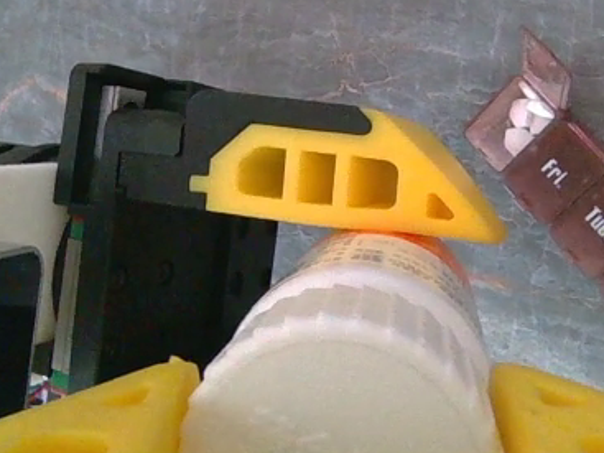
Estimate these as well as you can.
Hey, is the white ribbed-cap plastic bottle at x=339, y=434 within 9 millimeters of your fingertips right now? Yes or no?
No.

